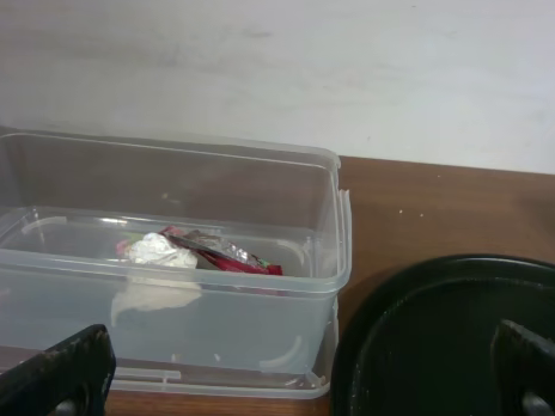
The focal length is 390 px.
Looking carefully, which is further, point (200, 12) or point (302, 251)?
point (200, 12)

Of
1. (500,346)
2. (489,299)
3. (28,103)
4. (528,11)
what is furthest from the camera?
(28,103)

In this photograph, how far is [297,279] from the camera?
0.211 meters

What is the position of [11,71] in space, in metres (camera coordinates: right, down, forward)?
(-0.378, -0.196, 0.575)

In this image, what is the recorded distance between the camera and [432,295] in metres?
0.350

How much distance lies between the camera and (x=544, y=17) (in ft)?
1.675

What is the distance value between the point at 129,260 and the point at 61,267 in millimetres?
120

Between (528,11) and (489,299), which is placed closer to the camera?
(489,299)

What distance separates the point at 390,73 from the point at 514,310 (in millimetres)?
368

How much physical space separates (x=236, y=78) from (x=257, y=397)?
0.445m

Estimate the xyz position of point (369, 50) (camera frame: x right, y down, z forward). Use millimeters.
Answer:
(131, -224, 543)

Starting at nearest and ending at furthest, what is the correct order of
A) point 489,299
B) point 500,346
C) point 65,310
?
1. point 500,346
2. point 65,310
3. point 489,299

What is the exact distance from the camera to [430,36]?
0.529 meters

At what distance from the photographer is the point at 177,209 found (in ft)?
1.360

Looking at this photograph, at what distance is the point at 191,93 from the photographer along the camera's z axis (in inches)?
22.99

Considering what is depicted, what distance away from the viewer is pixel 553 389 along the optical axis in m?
0.069

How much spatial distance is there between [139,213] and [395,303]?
0.898 feet

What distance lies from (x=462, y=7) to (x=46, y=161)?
542 mm

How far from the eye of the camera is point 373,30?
52.9 centimetres

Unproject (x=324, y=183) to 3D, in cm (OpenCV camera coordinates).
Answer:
(4.4, -2.3, 35.8)

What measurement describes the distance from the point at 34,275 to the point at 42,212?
22.6cm

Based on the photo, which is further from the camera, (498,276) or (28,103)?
(28,103)

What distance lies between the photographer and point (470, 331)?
1.034ft
